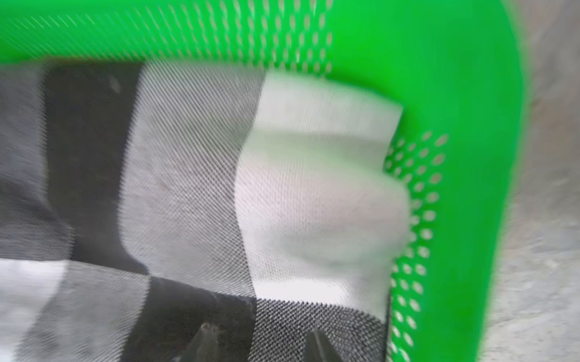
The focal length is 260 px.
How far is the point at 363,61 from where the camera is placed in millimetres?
146

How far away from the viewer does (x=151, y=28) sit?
5.70 inches

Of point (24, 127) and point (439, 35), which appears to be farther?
point (24, 127)

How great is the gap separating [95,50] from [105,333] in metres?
0.176

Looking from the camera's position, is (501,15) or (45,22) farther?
(45,22)

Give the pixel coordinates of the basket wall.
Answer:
(464, 145)

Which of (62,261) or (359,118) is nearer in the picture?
(359,118)

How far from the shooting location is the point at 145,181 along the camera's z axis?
14.3 cm

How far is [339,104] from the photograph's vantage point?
0.146 meters

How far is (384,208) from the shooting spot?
0.445 feet

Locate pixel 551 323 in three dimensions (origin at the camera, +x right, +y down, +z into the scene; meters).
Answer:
(0.161, 0.082, 0.181)

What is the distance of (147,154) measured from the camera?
144 mm

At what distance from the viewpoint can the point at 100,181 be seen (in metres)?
0.151

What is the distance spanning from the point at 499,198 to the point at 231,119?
12.2cm

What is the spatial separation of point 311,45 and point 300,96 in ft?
0.085

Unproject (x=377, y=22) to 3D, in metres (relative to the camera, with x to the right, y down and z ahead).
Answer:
(0.039, -0.068, 0.126)

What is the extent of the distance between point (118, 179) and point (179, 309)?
88mm

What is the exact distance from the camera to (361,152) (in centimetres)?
14.7
